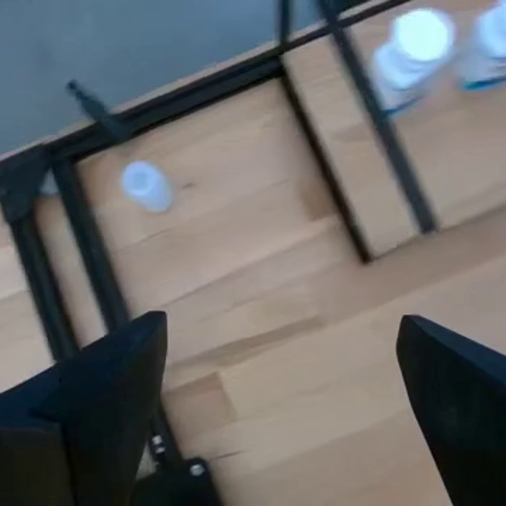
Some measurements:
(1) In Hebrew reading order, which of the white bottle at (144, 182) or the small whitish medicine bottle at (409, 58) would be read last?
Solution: the white bottle
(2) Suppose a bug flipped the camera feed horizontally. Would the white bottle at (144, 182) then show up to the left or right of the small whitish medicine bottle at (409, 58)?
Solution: right
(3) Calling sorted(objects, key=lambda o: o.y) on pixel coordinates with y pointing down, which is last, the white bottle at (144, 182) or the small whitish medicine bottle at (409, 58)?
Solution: the white bottle
